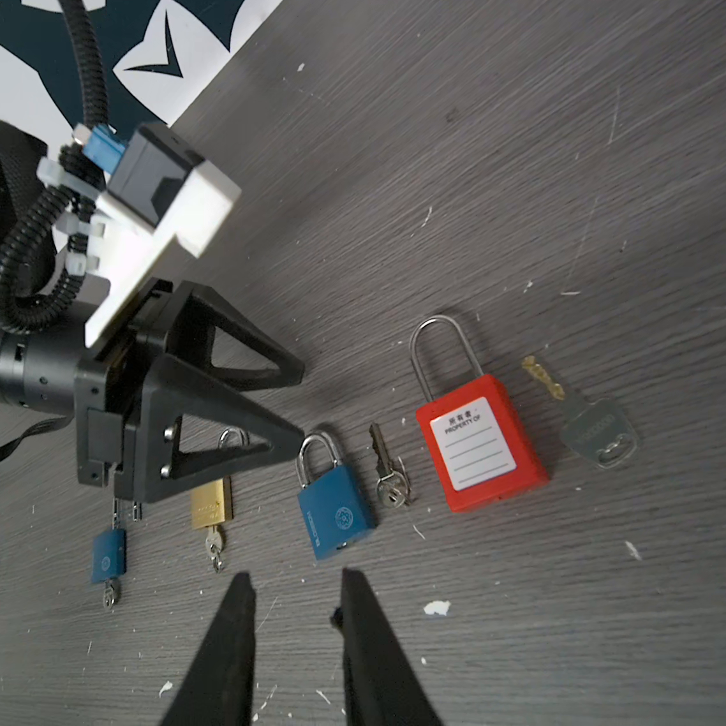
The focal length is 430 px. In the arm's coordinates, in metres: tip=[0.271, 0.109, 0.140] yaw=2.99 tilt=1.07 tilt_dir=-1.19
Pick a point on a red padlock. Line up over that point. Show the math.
Red padlock: at (481, 450)
Spot straight below the gripper: (504, 563)
Gap right in the image ≈ 0.006 m (as if seen from straight overhead; perspective puts the point's pixel left of the landing spot)
Gap up in the image ≈ 0.041 m
Image right, in the arm's axes = (cos(yaw), sin(yaw)) = (cos(2.99), sin(2.99)) = (-0.989, 0.151)
Image up, in the arm's axes = (-sin(yaw), cos(yaw)) = (-0.151, -0.989)
Move = gap right × image right + gap up × image up = 0.006 × (-0.989, 0.151) + 0.041 × (-0.151, -0.989) = (-0.012, -0.040) m
Target = tip + move = (0.271, 0.109) + (-0.012, -0.040) = (0.259, 0.069) m
Length of the move = √((-0.012)² + (-0.040)²) = 0.042 m
Already lined up (within 0.02 m)? 0.042 ≥ 0.02, so no
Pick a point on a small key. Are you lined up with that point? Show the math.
Small key: at (596, 432)
Spot straight below the gripper: (504, 563)
Gap right in the image ≈ 0.046 m
Gap up in the image ≈ 0.046 m
Image right, in the arm's axes = (cos(yaw), sin(yaw)) = (cos(2.99), sin(2.99)) = (-0.989, 0.151)
Image up, in the arm's axes = (-sin(yaw), cos(yaw)) = (-0.151, -0.989)
Move = gap right × image right + gap up × image up = 0.046 × (-0.989, 0.151) + 0.046 × (-0.151, -0.989) = (-0.052, -0.039) m
Target = tip + move = (0.271, 0.109) + (-0.052, -0.039) = (0.219, 0.070) m
Length of the move = √((-0.052)² + (-0.039)²) = 0.065 m
Lined up (within 0.02 m)? 0.065 ≥ 0.02, so no
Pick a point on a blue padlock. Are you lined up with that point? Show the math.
Blue padlock: at (333, 504)
Spot straight below the gripper: (504, 563)
Gap right in the image ≈ -0.078 m
Gap up in the image ≈ 0.026 m
Image right, in the arm's axes = (cos(yaw), sin(yaw)) = (cos(2.99), sin(2.99)) = (-0.989, 0.151)
Image up, in the arm's axes = (-sin(yaw), cos(yaw)) = (-0.151, -0.989)
Move = gap right × image right + gap up × image up = -0.078 × (-0.989, 0.151) + 0.026 × (-0.151, -0.989) = (0.073, -0.037) m
Target = tip + move = (0.271, 0.109) + (0.073, -0.037) = (0.344, 0.072) m
Length of the move = √(0.073² + (-0.037)²) = 0.082 m
Lined up (within 0.02 m)? 0.082 ≥ 0.02, so no
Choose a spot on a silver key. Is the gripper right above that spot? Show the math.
Silver key: at (214, 543)
Spot straight below the gripper: (504, 563)
Gap right in the image ≈ -0.185 m
Gap up in the image ≈ 0.007 m
Image right, in the arm's axes = (cos(yaw), sin(yaw)) = (cos(2.99), sin(2.99)) = (-0.989, 0.151)
Image up, in the arm's axes = (-sin(yaw), cos(yaw)) = (-0.151, -0.989)
Move = gap right × image right + gap up × image up = -0.185 × (-0.989, 0.151) + 0.007 × (-0.151, -0.989) = (0.182, -0.035) m
Target = tip + move = (0.271, 0.109) + (0.182, -0.035) = (0.453, 0.074) m
Length of the move = √(0.182² + (-0.035)²) = 0.185 m
Lined up (within 0.02 m)? 0.185 ≥ 0.02, so no
